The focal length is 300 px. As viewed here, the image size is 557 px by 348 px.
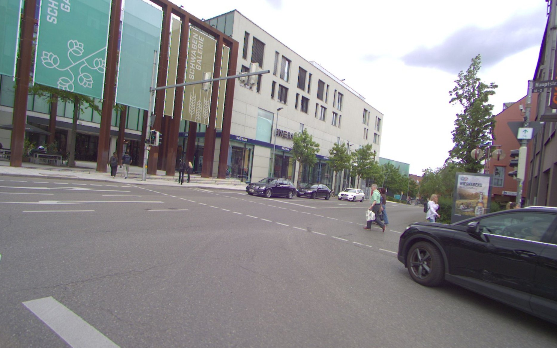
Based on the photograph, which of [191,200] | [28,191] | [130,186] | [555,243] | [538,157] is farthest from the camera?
[538,157]

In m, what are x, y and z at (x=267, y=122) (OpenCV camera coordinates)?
(-1.37, -6.13, 36.68)

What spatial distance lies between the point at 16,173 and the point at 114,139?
25.0 meters

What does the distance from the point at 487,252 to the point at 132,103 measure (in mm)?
22307

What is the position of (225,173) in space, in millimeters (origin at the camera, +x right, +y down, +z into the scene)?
(-5084, -74, 28330)

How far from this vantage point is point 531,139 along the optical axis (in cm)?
819

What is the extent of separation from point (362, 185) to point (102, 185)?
180 ft

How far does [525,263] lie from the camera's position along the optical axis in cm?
394

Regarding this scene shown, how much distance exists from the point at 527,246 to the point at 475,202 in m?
10.4

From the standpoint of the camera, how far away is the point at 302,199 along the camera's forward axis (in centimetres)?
2404

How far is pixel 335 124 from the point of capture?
5107 cm

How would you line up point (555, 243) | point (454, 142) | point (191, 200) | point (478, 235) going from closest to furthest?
1. point (555, 243)
2. point (478, 235)
3. point (191, 200)
4. point (454, 142)

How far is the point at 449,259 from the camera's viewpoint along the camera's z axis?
491 cm

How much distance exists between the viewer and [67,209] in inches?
303

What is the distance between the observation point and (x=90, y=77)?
62.0 feet

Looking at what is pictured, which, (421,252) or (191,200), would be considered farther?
(191,200)

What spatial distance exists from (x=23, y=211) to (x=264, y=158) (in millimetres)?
29959

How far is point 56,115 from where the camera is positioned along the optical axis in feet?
98.6

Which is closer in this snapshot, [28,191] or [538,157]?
[28,191]

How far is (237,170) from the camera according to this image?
35.8 m

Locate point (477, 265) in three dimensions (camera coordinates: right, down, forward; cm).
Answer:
(298, 132, 441)

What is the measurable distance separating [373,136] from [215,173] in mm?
43856

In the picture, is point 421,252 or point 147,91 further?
point 147,91
